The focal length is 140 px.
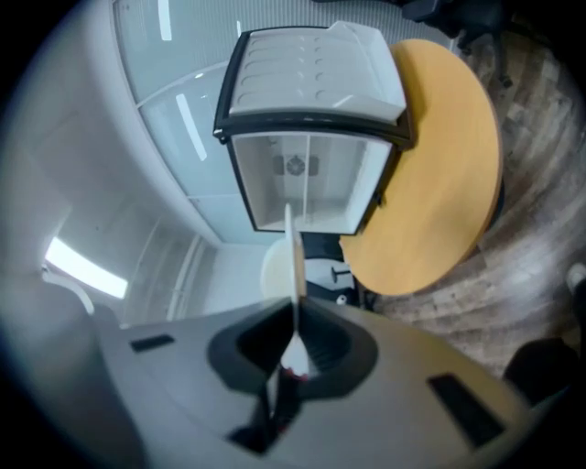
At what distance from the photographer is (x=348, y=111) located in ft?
0.698

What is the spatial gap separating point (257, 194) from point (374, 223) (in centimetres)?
44.4

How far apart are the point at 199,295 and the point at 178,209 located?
4.584 feet

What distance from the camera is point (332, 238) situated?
149.2 cm

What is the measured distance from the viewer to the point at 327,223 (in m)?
0.571

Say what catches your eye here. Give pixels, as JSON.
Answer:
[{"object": "plate", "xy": [296, 253]}]

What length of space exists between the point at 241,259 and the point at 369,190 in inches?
84.73

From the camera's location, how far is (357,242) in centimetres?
60.3

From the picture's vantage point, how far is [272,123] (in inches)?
9.18

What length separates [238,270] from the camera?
2.061 m

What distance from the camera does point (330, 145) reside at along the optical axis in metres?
0.459

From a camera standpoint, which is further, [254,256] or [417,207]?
[254,256]

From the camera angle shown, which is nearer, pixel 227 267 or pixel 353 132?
pixel 353 132

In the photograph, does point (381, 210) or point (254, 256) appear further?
point (254, 256)

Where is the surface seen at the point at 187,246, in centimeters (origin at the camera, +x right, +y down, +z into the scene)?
(-207.5, 29.0, 225.7)

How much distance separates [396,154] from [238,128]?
1.356ft

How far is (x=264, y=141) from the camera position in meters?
0.464

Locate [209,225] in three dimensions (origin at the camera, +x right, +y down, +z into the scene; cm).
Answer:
(-125.6, -8.9, 183.2)
